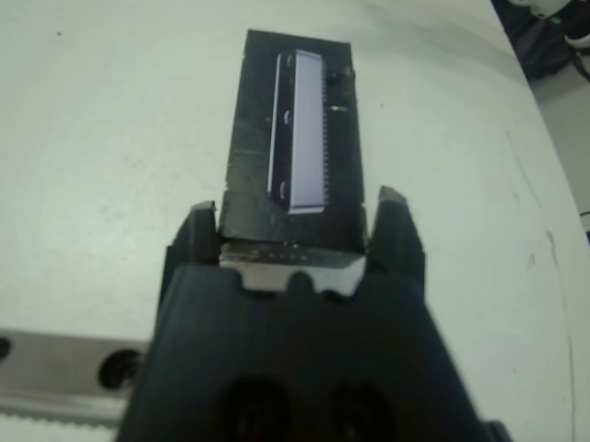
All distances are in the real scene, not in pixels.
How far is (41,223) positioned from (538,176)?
1.111 feet

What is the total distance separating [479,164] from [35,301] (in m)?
0.284

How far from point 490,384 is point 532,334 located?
46 mm

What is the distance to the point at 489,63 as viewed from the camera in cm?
29.2

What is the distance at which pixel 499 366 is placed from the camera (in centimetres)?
13.9

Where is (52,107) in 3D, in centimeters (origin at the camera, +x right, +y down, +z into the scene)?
(-12.6, -6.4, 14.9)

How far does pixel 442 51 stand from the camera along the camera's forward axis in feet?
0.914

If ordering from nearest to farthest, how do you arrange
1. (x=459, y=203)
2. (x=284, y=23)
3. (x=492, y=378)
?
(x=492, y=378) < (x=459, y=203) < (x=284, y=23)

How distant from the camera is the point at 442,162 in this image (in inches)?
7.88

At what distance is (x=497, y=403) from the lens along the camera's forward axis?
0.426 ft

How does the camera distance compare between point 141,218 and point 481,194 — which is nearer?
point 141,218

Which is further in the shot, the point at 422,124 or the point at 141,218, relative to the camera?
the point at 422,124

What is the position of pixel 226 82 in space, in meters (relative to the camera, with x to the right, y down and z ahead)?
(-0.036, -0.097, 0.188)

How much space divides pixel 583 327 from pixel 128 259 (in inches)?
10.51

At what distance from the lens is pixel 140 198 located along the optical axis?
0.457 feet

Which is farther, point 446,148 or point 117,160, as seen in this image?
point 446,148

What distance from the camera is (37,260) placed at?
11.6cm

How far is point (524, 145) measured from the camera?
0.235 m

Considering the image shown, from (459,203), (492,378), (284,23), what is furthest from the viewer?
(284,23)

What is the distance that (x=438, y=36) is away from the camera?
29.2cm

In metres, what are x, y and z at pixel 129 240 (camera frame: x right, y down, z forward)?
(-0.071, 0.009, 0.129)

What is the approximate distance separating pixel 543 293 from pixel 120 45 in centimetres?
31.7
